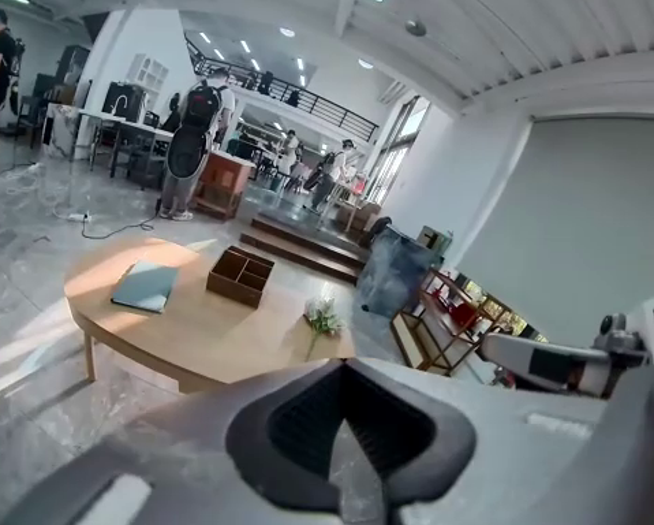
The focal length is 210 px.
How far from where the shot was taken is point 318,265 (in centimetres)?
225.1

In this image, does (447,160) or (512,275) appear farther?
(447,160)

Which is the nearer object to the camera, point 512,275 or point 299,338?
point 299,338

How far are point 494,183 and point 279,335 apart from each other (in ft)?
6.90

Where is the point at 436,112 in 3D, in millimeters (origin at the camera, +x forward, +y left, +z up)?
(2750, -1862, 2580)

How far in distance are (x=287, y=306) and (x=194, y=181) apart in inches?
67.79

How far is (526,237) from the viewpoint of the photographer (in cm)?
116.4

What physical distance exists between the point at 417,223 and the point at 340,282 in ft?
4.06

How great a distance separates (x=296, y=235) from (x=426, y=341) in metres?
1.77

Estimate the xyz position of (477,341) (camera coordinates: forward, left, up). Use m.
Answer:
(1.159, -1.020, -0.551)

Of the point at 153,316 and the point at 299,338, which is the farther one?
the point at 299,338

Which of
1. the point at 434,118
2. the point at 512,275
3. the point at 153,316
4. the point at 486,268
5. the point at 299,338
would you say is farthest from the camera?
the point at 434,118

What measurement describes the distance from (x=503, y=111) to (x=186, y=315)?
296.3cm

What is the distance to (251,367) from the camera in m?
0.47

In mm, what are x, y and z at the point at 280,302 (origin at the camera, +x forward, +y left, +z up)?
(762, 176, -153)

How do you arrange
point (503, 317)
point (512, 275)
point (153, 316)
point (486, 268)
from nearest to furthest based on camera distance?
point (153, 316), point (503, 317), point (512, 275), point (486, 268)

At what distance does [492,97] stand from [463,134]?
1.881 ft

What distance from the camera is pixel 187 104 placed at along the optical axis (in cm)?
121.3

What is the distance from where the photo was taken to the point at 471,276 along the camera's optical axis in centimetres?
155.7

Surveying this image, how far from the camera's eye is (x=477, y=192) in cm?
160.5

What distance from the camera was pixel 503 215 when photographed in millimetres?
1404

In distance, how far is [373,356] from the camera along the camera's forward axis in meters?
1.36

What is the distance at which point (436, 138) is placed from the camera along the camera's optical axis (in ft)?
8.40
